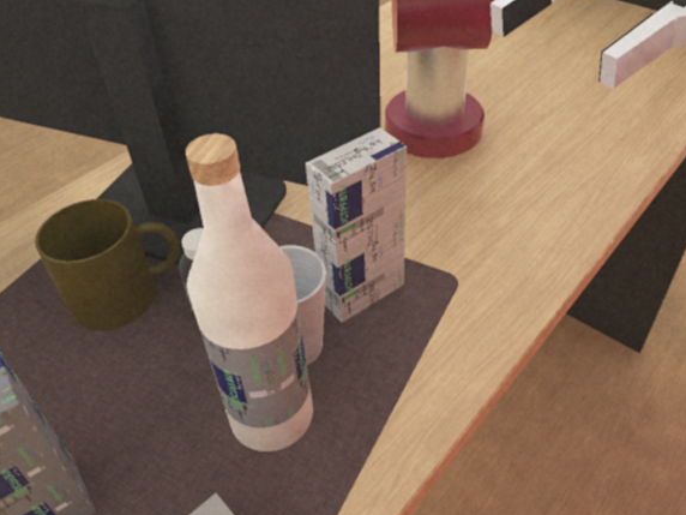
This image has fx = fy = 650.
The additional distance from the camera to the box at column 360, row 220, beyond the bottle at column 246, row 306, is 0.147 metres.
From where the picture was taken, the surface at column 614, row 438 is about 1.499 metres away.
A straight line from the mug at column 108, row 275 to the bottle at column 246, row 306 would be 0.249 metres long.
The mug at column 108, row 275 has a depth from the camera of 0.640 metres.
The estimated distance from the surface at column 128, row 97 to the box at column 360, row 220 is 0.277 metres.
